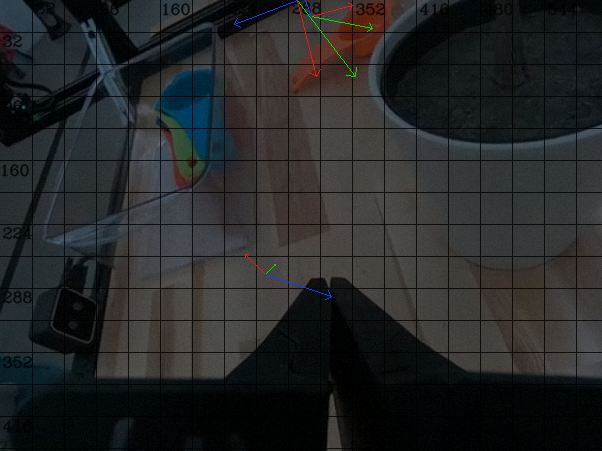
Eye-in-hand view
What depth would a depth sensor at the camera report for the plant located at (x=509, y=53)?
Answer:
19.2 cm
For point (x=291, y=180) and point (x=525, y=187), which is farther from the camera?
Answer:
point (x=291, y=180)
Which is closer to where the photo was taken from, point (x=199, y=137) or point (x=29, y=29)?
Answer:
point (x=199, y=137)
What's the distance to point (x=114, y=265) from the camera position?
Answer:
41.5 cm
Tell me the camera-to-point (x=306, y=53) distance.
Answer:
51.3 cm
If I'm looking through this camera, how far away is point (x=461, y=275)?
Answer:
28.1 cm
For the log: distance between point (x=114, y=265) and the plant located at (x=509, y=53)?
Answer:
38.6 cm
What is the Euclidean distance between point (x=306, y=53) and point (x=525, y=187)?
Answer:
39.8 cm
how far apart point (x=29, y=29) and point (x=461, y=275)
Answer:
466.1 cm
